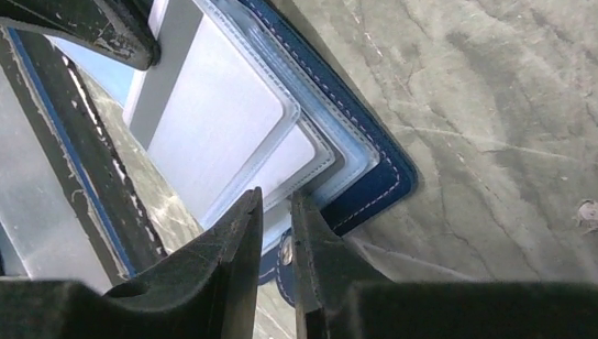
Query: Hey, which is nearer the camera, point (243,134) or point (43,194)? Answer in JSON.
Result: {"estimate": "point (243,134)"}
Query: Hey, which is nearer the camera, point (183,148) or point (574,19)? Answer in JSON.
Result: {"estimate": "point (574,19)"}
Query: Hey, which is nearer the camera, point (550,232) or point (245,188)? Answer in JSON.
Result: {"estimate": "point (550,232)"}
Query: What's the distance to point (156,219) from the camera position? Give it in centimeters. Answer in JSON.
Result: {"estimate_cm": 26.2}
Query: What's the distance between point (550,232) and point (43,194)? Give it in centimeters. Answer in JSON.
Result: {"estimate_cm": 41.4}
